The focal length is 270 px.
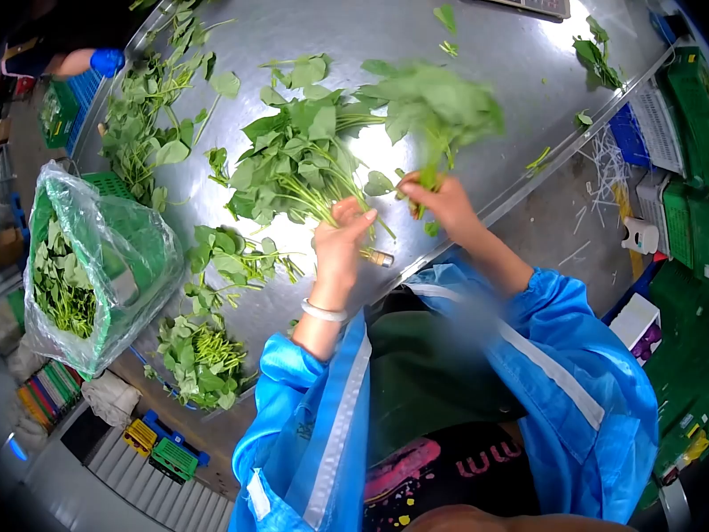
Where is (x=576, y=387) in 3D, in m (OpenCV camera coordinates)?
(0.173, 0.093, 0.144)

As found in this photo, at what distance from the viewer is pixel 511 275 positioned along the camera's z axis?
0.342 meters

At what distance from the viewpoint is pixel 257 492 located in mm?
158

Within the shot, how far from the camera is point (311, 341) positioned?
37.5 centimetres

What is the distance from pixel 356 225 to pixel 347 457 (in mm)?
299

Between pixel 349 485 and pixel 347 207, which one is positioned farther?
pixel 347 207

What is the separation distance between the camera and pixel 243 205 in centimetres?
56.0

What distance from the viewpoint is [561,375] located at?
159 mm

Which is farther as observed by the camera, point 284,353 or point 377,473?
point 284,353

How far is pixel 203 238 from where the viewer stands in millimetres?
615

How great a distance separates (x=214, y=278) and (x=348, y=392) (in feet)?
1.796

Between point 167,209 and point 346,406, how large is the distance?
693 millimetres

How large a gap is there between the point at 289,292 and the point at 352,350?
0.351 m

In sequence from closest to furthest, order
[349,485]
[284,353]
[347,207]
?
[349,485], [284,353], [347,207]

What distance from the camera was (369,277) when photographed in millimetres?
588

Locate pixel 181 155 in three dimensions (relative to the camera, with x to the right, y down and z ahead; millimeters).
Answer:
(-433, -281, 541)

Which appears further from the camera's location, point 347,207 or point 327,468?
point 347,207

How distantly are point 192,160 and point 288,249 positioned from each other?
0.347 metres

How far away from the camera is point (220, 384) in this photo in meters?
0.686

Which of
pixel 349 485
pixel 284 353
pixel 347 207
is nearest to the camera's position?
pixel 349 485

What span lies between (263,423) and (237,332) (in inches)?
18.20

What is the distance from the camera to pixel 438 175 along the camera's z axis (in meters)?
0.360

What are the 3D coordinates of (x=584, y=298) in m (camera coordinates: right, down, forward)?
(0.322, 0.043, 0.279)
